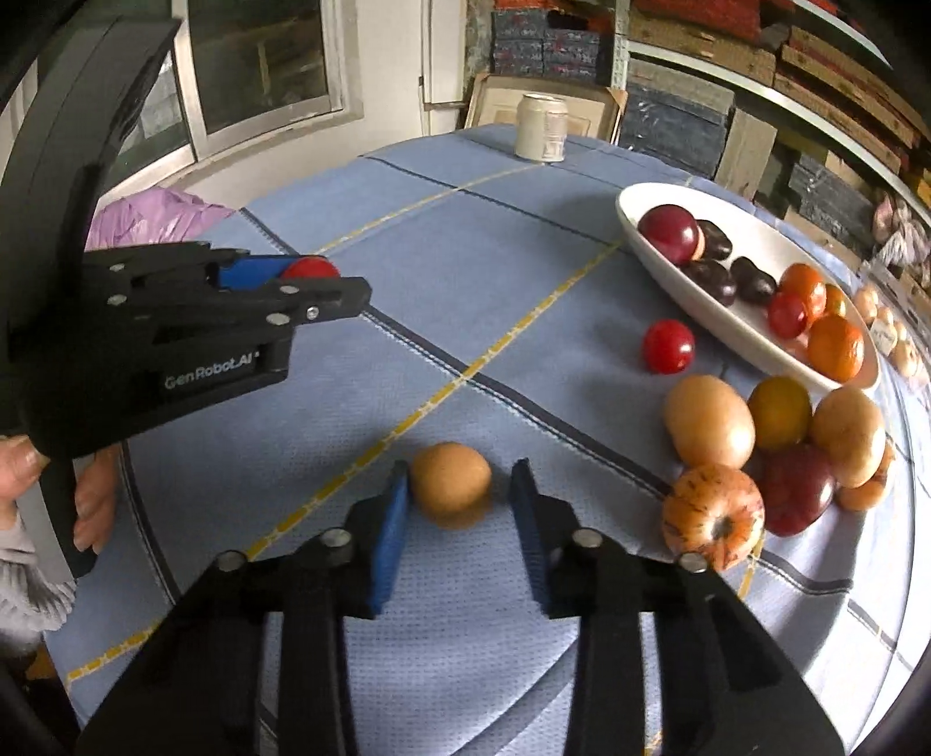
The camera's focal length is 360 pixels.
Check whether the width of the small tan fruit is under 1 cm. Yes or no?
Answer: No
